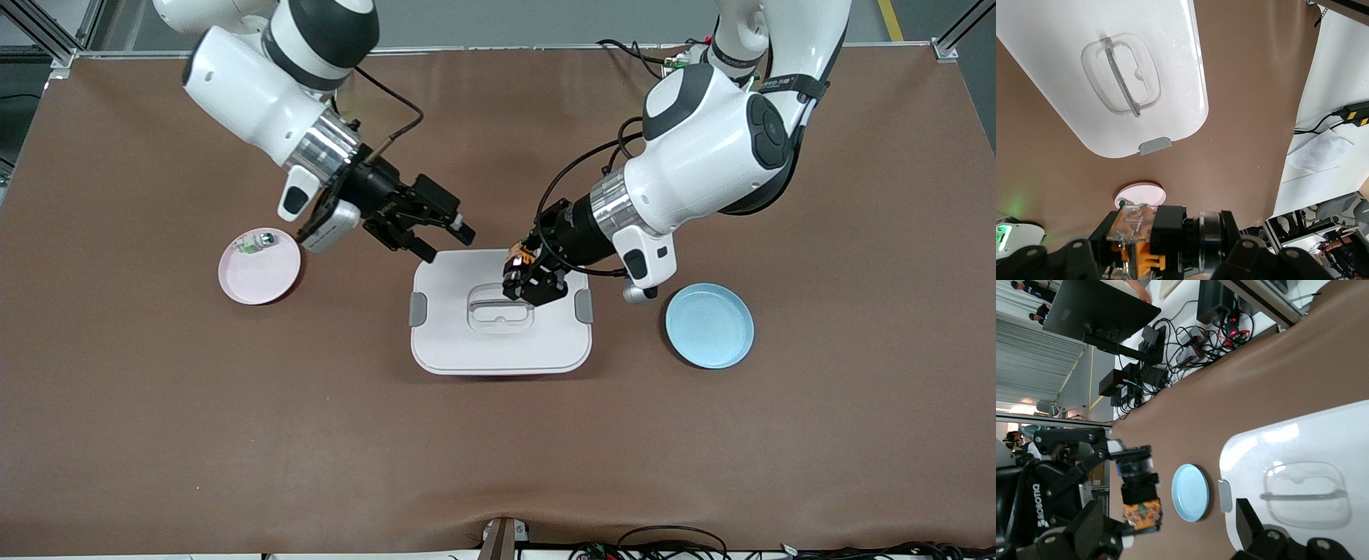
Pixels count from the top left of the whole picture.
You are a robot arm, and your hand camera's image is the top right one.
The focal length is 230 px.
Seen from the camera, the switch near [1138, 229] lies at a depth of 12.5 cm.
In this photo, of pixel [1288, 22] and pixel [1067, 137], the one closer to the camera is pixel [1288, 22].
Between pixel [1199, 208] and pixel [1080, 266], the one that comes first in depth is pixel [1080, 266].
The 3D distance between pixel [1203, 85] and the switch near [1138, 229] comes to 29.7 cm.
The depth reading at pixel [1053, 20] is 25.8 cm.
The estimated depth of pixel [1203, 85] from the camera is 37.8 cm.
